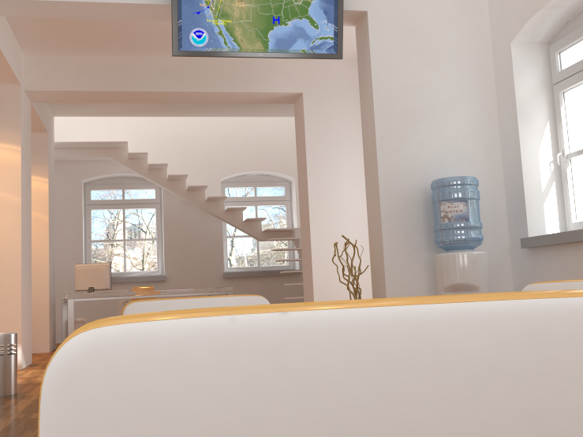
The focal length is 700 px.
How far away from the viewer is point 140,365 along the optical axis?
0.85 m

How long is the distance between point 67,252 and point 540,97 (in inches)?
318

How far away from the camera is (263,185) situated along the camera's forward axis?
12.5 metres

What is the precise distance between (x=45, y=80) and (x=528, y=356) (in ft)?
24.9

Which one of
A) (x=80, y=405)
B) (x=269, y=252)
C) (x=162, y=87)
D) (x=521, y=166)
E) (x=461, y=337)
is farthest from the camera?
(x=269, y=252)

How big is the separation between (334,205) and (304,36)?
2.91 meters

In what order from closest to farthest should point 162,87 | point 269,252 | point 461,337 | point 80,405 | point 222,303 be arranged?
point 80,405
point 461,337
point 222,303
point 162,87
point 269,252

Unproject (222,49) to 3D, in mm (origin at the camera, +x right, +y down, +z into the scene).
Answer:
(-546, -1347, 5527)

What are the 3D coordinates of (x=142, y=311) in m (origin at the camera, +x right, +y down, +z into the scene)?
(-0.88, 0.55, 4.13)

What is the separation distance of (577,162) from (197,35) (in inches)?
129

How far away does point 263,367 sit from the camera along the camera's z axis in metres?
0.88

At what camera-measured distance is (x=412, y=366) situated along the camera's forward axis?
904 mm

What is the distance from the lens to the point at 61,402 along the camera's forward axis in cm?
83

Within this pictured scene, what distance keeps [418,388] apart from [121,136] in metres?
11.3

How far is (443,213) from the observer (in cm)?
547

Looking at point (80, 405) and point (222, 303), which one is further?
point (222, 303)

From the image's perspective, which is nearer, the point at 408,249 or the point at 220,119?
the point at 408,249

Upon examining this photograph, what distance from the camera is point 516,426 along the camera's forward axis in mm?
917

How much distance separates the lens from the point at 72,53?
768 centimetres

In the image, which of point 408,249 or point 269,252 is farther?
point 269,252

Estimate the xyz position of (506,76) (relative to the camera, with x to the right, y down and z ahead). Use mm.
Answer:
(1808, -1201, 5898)

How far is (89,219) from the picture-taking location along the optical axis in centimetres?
1176

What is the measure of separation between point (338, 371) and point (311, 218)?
23.8 ft
